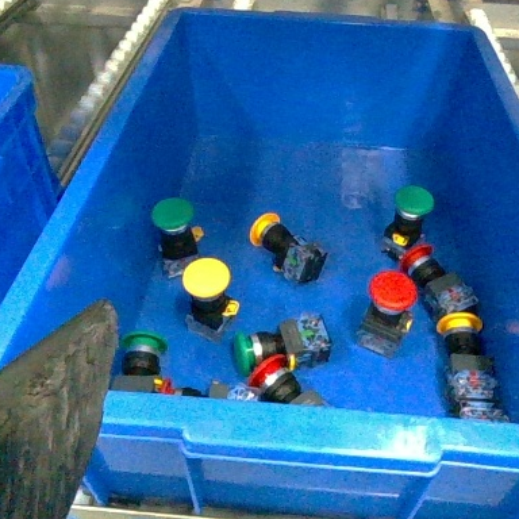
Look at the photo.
- The red button at (393,292) is on the left or the right of the end effector?
- Right.
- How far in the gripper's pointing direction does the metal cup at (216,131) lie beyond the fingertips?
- There isn't a metal cup in this view.
- how far sideways is the yellow button at (207,277) from the tool tip
- Left: 0.073 m.
